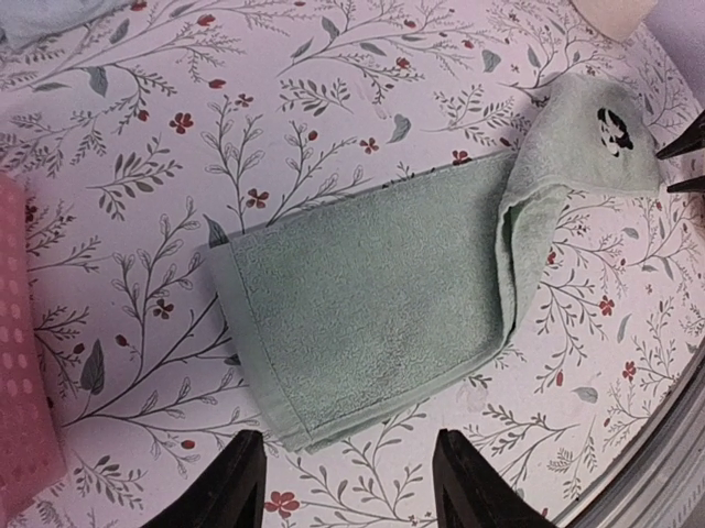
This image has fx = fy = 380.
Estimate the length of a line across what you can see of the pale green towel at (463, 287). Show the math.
True size ~ 12.5 cm
Edges: (411, 181), (496, 354)
Size in pixels = sqrt((496 - 411)**2 + (354 - 181)**2) = 193 px
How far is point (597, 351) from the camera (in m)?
0.243
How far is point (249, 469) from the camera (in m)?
0.083
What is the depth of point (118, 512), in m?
0.163
